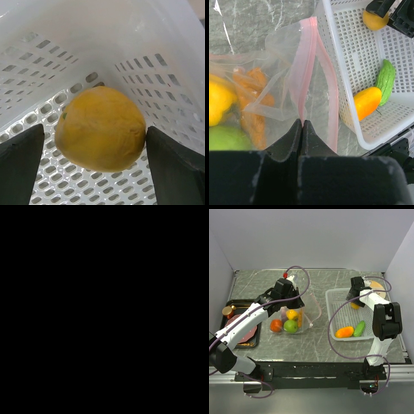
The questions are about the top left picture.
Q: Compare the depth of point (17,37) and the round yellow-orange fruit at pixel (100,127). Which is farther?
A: The round yellow-orange fruit at pixel (100,127).
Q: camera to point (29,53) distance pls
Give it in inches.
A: 4.1 in.
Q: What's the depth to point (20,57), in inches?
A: 4.0 in.
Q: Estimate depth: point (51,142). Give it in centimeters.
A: 19.2 cm.
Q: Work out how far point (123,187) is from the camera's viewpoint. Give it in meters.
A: 0.203 m.
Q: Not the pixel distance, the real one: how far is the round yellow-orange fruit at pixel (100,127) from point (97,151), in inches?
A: 0.6 in.
